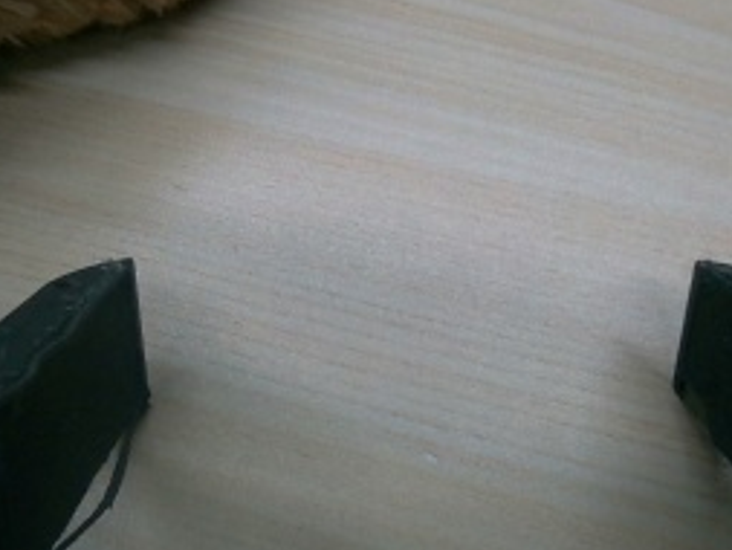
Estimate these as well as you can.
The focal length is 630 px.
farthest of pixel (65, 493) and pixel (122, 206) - pixel (122, 206)
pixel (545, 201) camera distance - 0.14 m
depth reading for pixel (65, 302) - 0.08 m
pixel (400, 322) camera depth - 0.13 m
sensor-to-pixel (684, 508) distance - 0.12 m
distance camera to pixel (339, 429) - 0.12 m
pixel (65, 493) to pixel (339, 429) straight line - 0.06 m
